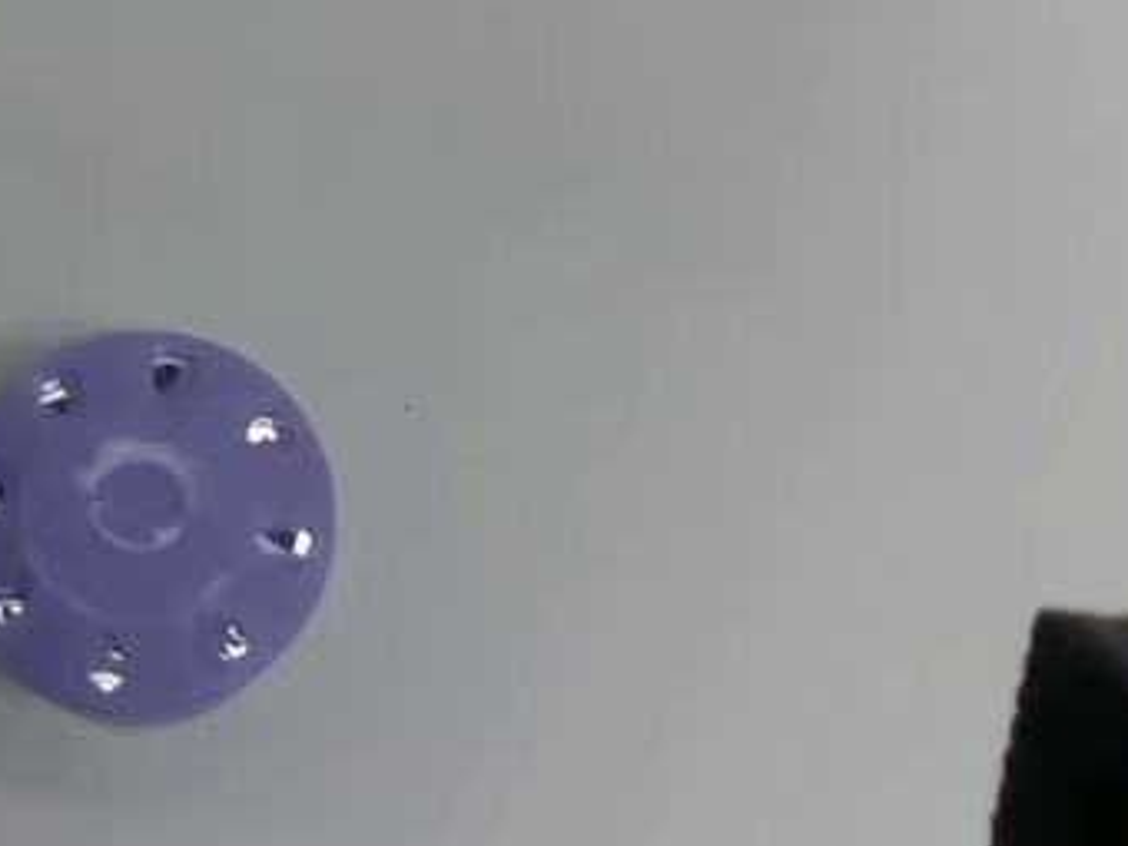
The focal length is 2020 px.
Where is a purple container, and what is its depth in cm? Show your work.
Location: (134, 502)
Edges: (0, 662), (277, 386)
Size in the image = √((277 − 0)² + (662 − 386)²) = 391 px
Real size ≈ 7.4 cm
Distance from the camera = focal length × real size ÷ size in the image = 2020 × 7.4 ÷ 391 = 38.2 cm
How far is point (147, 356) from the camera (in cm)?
39.6
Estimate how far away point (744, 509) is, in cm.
45.0
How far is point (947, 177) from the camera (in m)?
0.485
